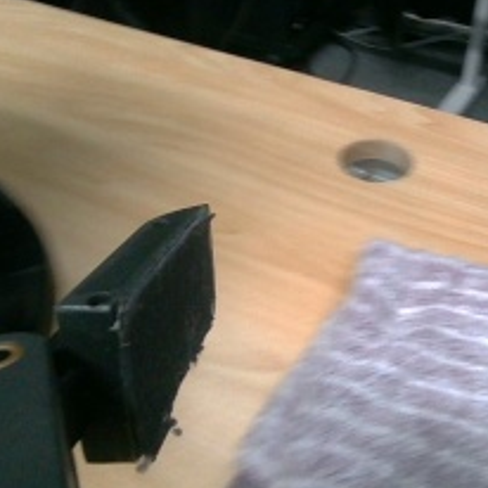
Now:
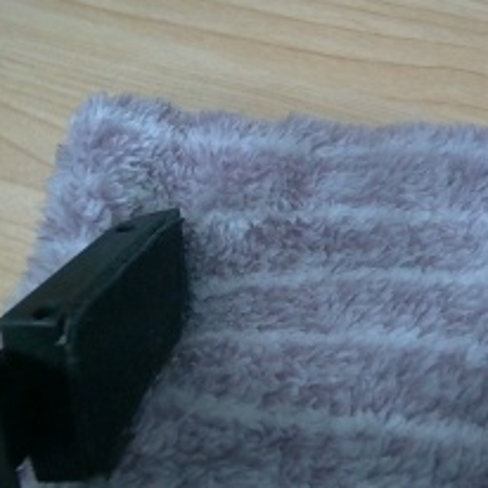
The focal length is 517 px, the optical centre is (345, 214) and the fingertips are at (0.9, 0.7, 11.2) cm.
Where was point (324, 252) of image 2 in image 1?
[467, 305]
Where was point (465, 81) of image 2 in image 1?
out of view
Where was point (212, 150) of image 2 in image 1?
[421, 260]
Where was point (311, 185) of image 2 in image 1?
[461, 280]
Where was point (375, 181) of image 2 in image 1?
[487, 283]
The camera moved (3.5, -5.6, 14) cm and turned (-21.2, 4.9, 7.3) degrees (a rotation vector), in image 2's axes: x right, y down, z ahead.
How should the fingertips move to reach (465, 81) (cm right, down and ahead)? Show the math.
Match in image 1: out of view, so can't triangulate
Depth by eye ≈ 14.3 cm
Right of the camera = (x − centre x) × depth / focal length = (465 − 345) × 14.3 / 517 = 3.3 cm
Down from the camera = (y − centre y) × depth / focal length = (81 − 214) × 14.3 / 517 = -3.7 cm
From the fingertips = (right, down, depth) − fingertips = (3.3, -3.7, 14.3) − (0.9, 0.7, 11.2) = (2.4, -4.4, 3.1) cm
Between the fingers? no
